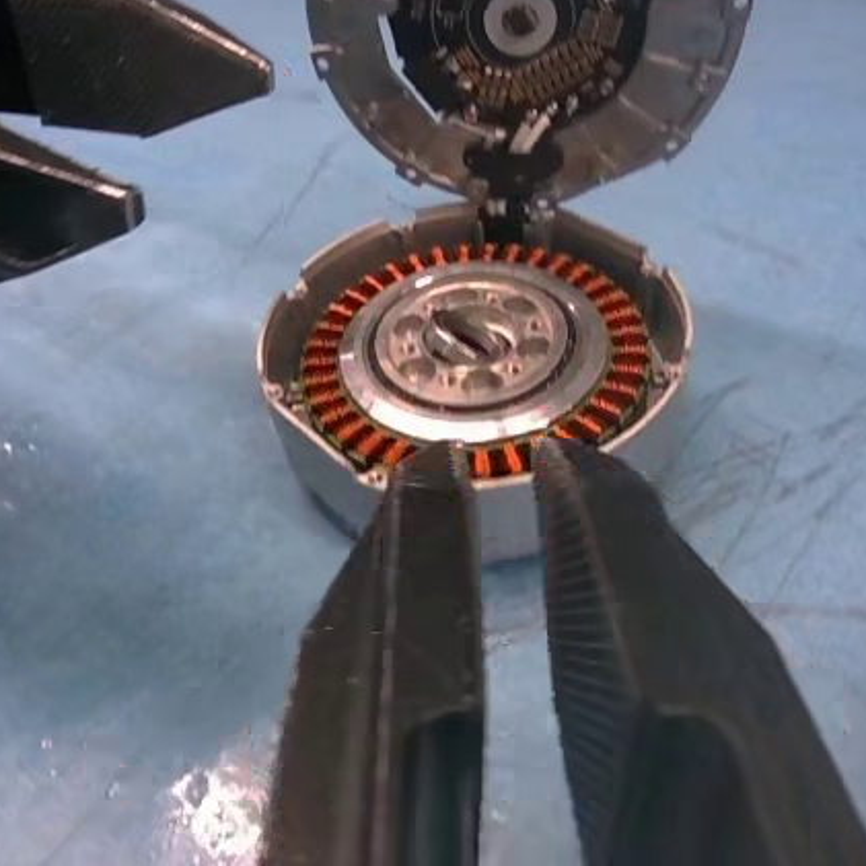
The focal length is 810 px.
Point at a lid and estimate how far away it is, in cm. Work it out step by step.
Position in the image: (542, 27)
Edges: (313, 39), (741, 39)
Apparent span = 741 - 313 = 428 px
Physical span ~ 9.3 cm
Distance = focal length * physical span / apparent span = 810 * 9.3 / 428 = 17.6 cm
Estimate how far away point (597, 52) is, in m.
0.182
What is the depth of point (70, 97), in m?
0.165
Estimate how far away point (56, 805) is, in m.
0.151
